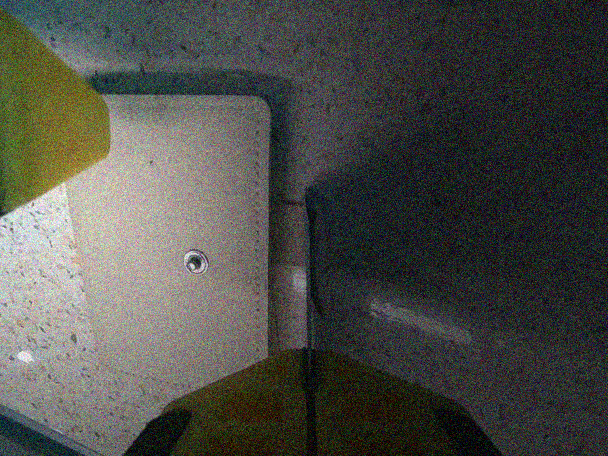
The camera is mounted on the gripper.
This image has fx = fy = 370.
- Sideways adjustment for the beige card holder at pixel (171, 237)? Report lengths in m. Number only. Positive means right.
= -0.045
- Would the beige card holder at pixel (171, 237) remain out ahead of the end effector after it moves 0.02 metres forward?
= yes
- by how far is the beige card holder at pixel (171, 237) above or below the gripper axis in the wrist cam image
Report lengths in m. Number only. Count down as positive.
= -0.017
